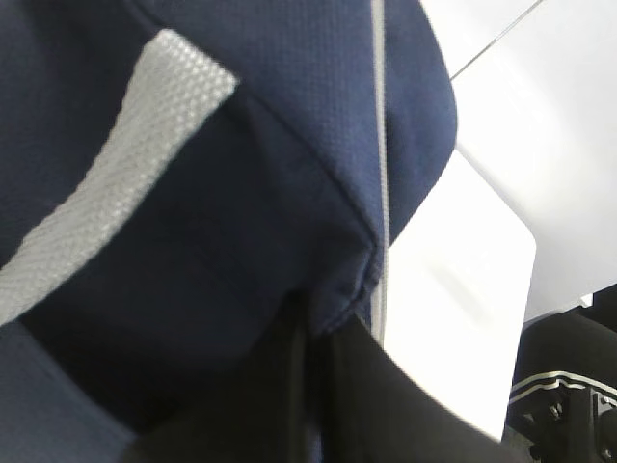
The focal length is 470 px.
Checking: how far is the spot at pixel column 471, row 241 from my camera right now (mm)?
544 millimeters

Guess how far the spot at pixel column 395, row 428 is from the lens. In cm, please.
6.3 centimeters

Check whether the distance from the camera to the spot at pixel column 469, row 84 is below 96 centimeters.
yes

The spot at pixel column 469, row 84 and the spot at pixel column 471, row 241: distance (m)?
0.245 meters

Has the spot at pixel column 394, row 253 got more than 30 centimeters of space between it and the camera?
yes

